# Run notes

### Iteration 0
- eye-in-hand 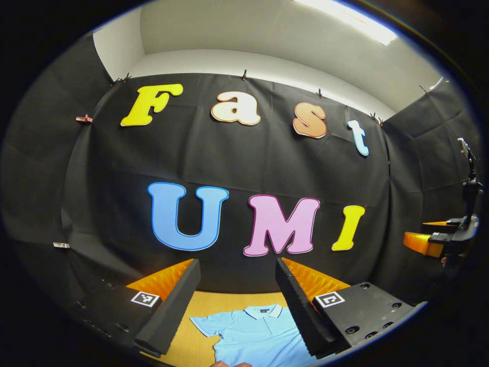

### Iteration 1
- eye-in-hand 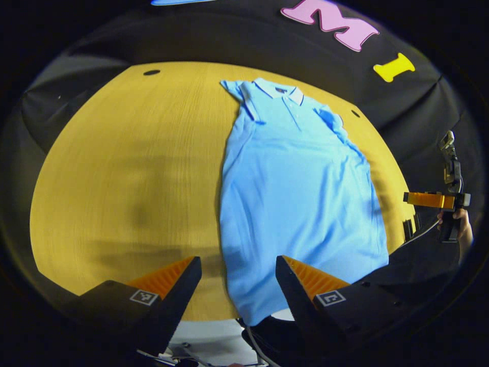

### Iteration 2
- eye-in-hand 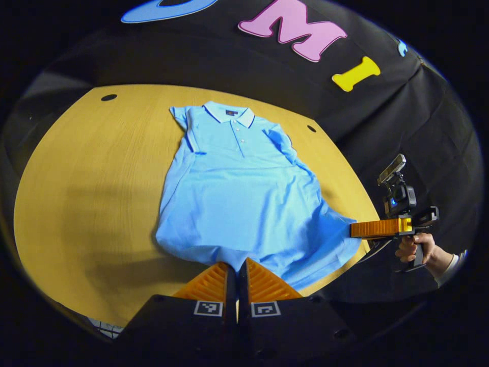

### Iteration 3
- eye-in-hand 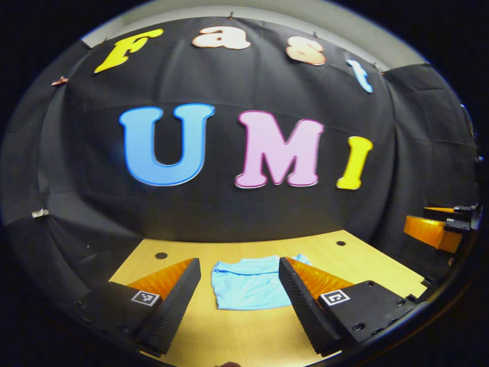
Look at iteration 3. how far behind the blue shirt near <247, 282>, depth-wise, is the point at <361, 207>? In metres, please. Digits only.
0.27
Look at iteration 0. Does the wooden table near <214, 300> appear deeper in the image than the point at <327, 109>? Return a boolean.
False
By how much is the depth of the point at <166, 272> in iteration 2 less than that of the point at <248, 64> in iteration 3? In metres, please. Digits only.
0.30
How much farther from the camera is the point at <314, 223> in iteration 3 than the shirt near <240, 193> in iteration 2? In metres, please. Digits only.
0.41
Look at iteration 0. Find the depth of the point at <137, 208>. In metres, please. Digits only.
0.58
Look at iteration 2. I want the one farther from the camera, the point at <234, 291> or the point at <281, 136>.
point at <281, 136>
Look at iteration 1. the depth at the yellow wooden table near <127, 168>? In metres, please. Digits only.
0.18
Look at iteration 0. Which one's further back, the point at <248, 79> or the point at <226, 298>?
point at <248, 79>
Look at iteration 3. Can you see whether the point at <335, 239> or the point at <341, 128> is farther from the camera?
point at <335, 239>
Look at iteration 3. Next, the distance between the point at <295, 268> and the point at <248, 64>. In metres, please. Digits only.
0.69
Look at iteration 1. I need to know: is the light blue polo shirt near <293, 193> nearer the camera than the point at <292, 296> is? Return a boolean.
False
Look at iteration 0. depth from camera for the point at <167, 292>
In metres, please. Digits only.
0.07
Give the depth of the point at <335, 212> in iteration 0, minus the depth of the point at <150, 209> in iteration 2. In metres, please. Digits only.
0.53
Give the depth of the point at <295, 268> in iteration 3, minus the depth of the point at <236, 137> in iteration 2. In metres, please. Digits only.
-0.28
